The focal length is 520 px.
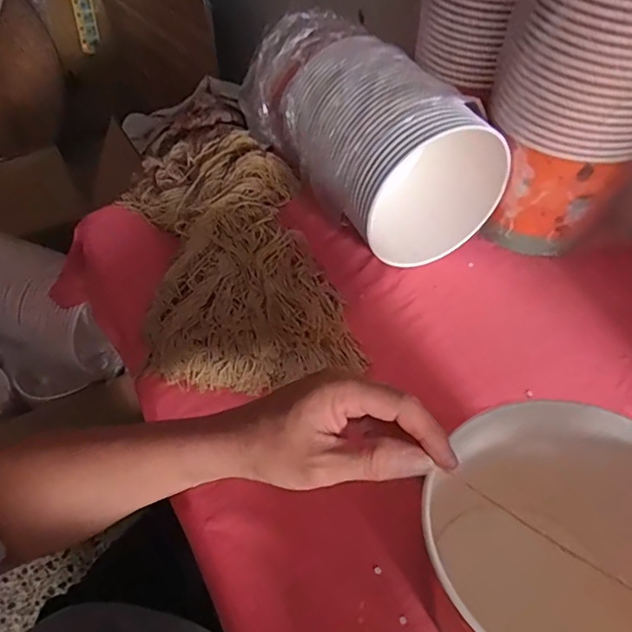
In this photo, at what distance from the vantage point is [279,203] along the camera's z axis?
649 millimetres

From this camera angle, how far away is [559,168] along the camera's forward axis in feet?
1.805

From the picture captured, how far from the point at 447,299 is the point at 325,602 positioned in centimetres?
34.6

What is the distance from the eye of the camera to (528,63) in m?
0.511

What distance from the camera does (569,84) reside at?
487 mm

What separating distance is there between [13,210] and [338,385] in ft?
4.522

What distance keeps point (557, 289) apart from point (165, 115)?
1008 mm

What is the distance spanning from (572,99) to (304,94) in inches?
11.53

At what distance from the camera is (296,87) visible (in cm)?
64.7

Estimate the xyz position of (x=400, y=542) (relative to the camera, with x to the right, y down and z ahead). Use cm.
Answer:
(6.5, 17.5, 39.2)

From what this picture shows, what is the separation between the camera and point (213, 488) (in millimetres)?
425

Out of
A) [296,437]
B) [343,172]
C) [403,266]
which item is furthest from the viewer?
[403,266]

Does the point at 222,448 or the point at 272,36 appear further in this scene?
the point at 272,36

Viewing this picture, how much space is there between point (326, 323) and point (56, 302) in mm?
476

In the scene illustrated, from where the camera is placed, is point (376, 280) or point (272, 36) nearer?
point (376, 280)

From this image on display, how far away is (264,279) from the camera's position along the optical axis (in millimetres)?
531

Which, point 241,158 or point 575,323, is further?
point 241,158

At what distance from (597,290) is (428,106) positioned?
278mm

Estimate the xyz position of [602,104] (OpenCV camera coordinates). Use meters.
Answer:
(0.249, -0.183, 0.486)

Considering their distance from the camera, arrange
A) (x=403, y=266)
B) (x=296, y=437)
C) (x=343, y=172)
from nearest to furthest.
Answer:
(x=296, y=437) < (x=343, y=172) < (x=403, y=266)

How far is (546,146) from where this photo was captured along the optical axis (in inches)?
20.74

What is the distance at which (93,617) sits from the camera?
526mm

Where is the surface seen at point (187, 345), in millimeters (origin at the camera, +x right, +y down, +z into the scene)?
(-129, 30, 509)
